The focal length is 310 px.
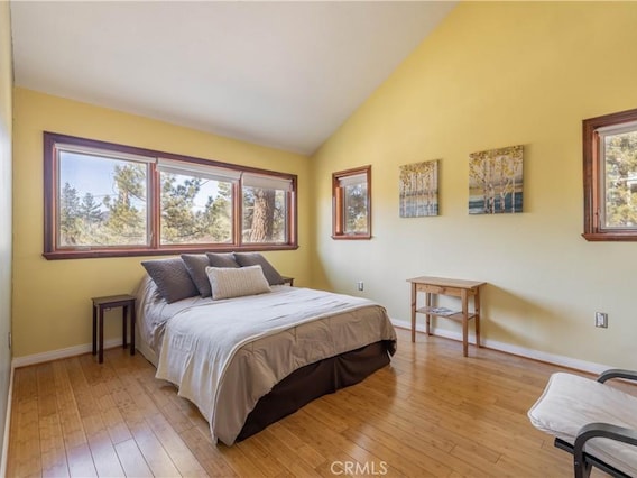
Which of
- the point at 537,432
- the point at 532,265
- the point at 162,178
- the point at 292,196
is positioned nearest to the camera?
the point at 537,432

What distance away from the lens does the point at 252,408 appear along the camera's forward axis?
71.8 inches

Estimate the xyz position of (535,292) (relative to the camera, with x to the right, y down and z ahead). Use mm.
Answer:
(2063, 507, 3003)

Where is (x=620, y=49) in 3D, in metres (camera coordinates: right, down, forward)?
(2.43, -1.52, 2.54)

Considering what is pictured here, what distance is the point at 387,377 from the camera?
2638 millimetres

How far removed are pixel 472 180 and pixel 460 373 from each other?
1.94 metres

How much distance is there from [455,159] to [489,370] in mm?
2162

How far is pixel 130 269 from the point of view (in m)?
3.38

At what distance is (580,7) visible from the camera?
8.88 ft

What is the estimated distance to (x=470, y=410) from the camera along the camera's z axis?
2.14 m

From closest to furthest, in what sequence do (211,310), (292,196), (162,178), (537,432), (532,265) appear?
1. (537,432)
2. (211,310)
3. (532,265)
4. (162,178)
5. (292,196)

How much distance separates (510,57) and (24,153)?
4641 millimetres

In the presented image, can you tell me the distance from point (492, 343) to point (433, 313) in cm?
70

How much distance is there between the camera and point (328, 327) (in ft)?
7.72

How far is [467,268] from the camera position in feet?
11.3

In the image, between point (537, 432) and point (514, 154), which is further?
point (514, 154)

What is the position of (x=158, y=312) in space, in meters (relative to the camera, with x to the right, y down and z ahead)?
(-1.41, 0.65, 2.75)

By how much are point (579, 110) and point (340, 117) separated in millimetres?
2728

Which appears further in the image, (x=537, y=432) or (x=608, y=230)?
(x=608, y=230)

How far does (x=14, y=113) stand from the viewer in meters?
2.72

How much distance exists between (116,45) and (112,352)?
2870 millimetres

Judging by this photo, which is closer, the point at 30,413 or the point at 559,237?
the point at 30,413

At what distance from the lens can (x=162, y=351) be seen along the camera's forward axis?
2442mm
